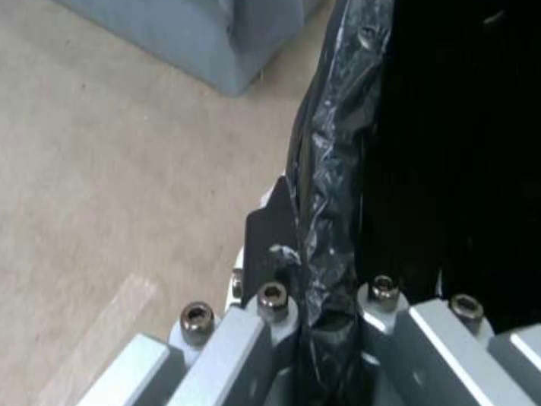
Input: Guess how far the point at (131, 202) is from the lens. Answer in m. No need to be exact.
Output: 0.59 metres
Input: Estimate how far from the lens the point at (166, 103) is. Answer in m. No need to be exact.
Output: 0.72 metres
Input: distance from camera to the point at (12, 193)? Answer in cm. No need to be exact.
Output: 59 centimetres
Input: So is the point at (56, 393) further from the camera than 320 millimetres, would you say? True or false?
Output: true
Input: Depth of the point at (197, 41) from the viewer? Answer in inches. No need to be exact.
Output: 28 inches
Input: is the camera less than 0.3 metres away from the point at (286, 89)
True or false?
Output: false
